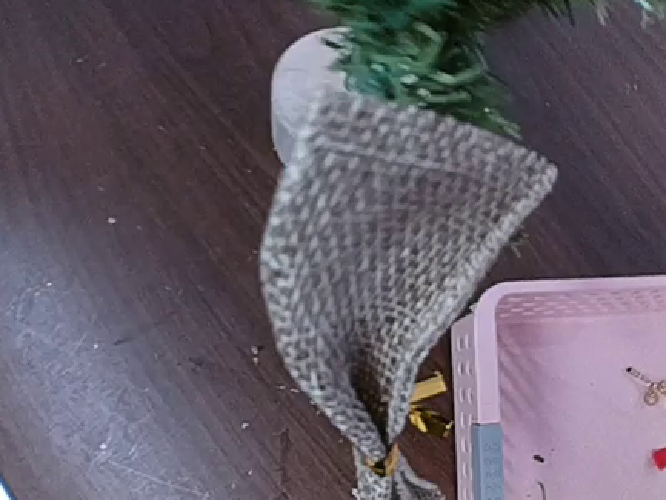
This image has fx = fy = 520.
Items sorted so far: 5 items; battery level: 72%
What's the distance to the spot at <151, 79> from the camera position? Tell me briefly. Looks like 33.6 centimetres.
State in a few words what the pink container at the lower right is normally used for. Holding or storing small items
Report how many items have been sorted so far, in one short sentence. 5 items have been sorted so far.
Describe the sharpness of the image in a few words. Slightly blurry and soft
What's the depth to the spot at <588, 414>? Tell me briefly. 30.2 centimetres, roughly.
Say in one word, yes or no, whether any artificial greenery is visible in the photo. Yes
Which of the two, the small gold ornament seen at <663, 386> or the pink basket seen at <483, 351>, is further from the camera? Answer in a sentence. It would be the small gold ornament.
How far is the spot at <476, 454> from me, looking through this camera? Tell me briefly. Somewhere near 21.8 centimetres.
